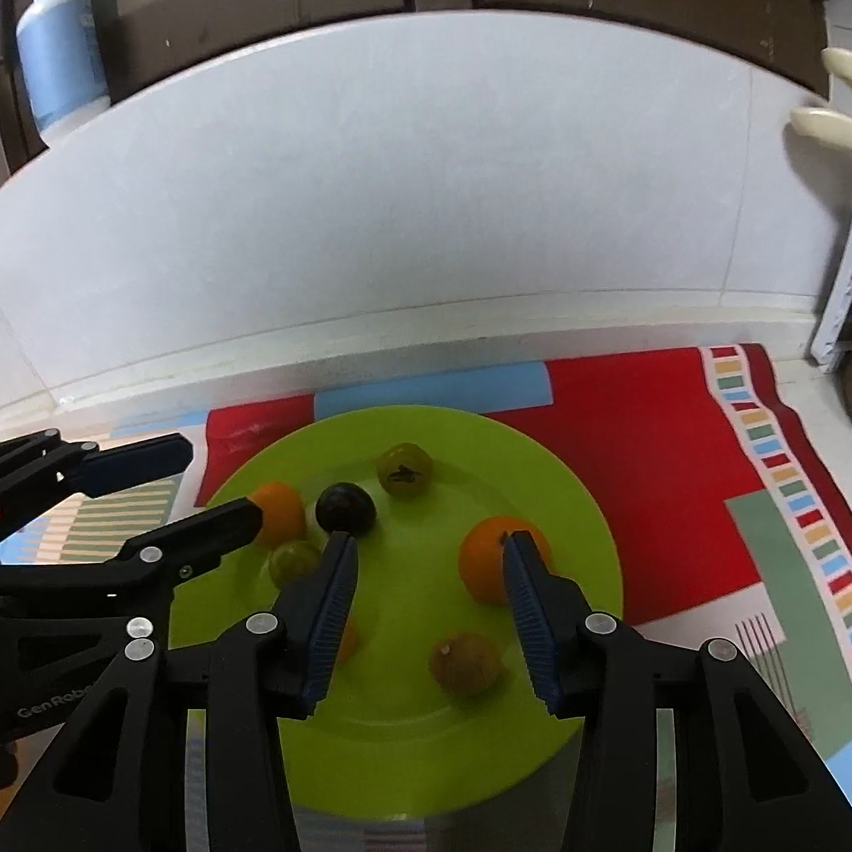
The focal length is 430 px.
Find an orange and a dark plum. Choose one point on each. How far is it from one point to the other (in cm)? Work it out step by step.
Orange: at (282, 513), depth ≈ 20.2 cm
Dark plum: at (344, 507), depth ≈ 20.6 cm
Gap in the image plane ≈ 3.2 cm
Depth gap = 20.6 - 20.2 = 0.4 cm
Distance = sqrt(gap in the image plane^2 + depth gap^2) = sqrt(3.2^2 + 0.4^2) = 3.2 cm
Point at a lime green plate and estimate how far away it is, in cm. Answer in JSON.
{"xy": [570, 492], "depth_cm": 20.6}
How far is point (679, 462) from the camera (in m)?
0.230
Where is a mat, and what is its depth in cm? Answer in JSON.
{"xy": [667, 423], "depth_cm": 24.9}
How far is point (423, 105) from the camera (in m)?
0.181
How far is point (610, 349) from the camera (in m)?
0.280
